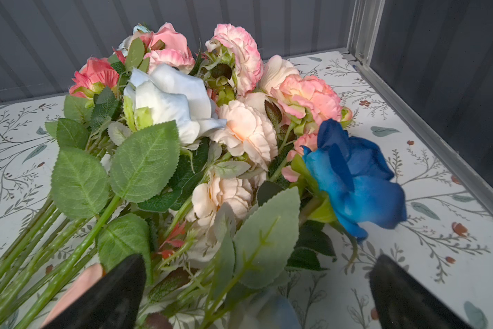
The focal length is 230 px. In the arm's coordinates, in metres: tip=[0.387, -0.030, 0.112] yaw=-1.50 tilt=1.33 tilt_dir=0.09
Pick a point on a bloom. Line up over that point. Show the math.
Bloom: pixel (248, 133)
Where the gripper would land: (261, 310)
Gap right in the image ≈ -0.008 m
Gap up in the image ≈ 0.109 m
Image right, in the arm's axes = (cos(yaw), sin(yaw)) = (cos(-1.50), sin(-1.50)) = (0.071, -0.997)
Image up, in the arm's axes = (-sin(yaw), cos(yaw)) = (0.997, 0.071)
Move = gap right × image right + gap up × image up = -0.008 × (0.071, -0.997) + 0.109 × (0.997, 0.071) = (0.108, 0.016) m
New position = tip + move = (0.387, -0.030) + (0.108, 0.016) = (0.495, -0.014) m
Distance to move = √(0.108² + 0.016²) = 0.109 m
Lined up already (within 0.02 m)? 0.109 ≥ 0.02, so no
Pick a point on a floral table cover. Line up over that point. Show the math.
Floral table cover: pixel (451, 246)
Where the gripper would land: (261, 310)
Gap right in the image ≈ 0.153 m
Gap up in the image ≈ 0.048 m
Image right, in the arm's axes = (cos(yaw), sin(yaw)) = (cos(-1.50), sin(-1.50)) = (0.071, -0.997)
Image up, in the arm's axes = (-sin(yaw), cos(yaw)) = (0.997, 0.071)
Move = gap right × image right + gap up × image up = 0.153 × (0.071, -0.997) + 0.048 × (0.997, 0.071) = (0.059, -0.149) m
New position = tip + move = (0.387, -0.030) + (0.059, -0.149) = (0.446, -0.179) m
Distance to move = √(0.059² + (-0.149)²) = 0.160 m
Lined up already (within 0.02 m)? 0.160 ≥ 0.02, so no
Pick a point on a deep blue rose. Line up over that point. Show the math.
Deep blue rose: pixel (347, 166)
Where the gripper would land: (261, 310)
Gap right in the image ≈ 0.052 m
Gap up in the image ≈ 0.049 m
Image right, in the arm's axes = (cos(yaw), sin(yaw)) = (cos(-1.50), sin(-1.50)) = (0.071, -0.997)
Image up, in the arm's axes = (-sin(yaw), cos(yaw)) = (0.997, 0.071)
Move = gap right × image right + gap up × image up = 0.052 × (0.071, -0.997) + 0.049 × (0.997, 0.071) = (0.053, -0.048) m
New position = tip + move = (0.387, -0.030) + (0.053, -0.048) = (0.440, -0.078) m
Distance to move = √(0.053² + (-0.048)²) = 0.072 m
Lined up already (within 0.02 m)? 0.072 ≥ 0.02, so no
